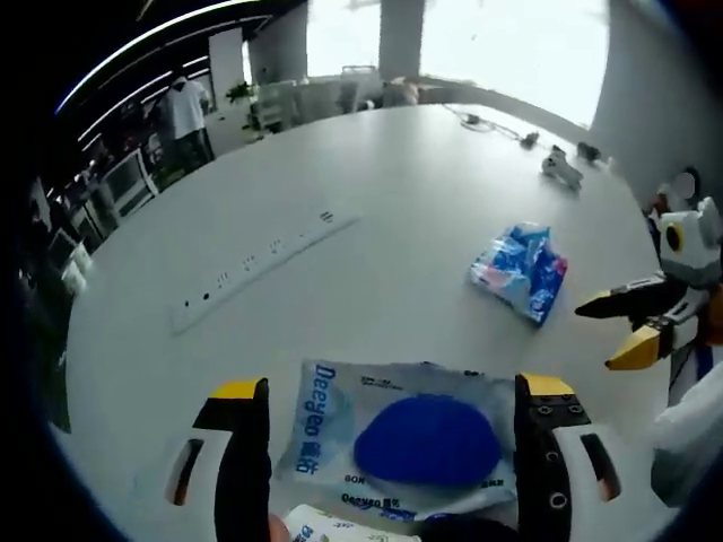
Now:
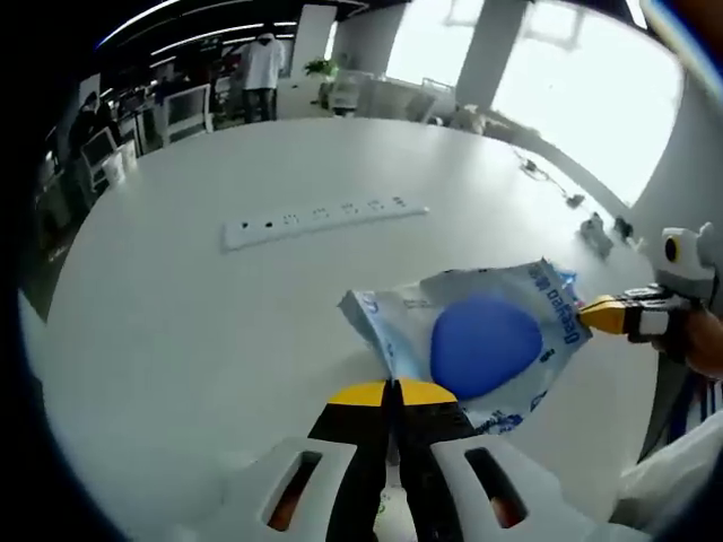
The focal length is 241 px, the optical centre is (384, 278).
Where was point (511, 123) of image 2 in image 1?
[444, 83]
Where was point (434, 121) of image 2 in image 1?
[365, 106]
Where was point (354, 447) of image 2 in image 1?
on the gripper
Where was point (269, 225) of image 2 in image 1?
[206, 296]
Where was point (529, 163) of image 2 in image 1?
[470, 117]
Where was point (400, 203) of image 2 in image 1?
[327, 219]
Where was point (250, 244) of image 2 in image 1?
[195, 322]
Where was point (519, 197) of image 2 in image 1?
[466, 158]
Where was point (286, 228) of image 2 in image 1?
[222, 293]
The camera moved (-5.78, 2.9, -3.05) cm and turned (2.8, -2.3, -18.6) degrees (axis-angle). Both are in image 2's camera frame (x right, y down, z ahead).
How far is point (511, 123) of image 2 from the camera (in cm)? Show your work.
Same point in image 1: (444, 83)
Lens distortion: too large to triangulate
Depth ≈ 177.3 cm
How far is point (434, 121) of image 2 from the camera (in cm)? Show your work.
Same point in image 1: (365, 106)
Lens distortion: too large to triangulate
Depth ≈ 146.1 cm
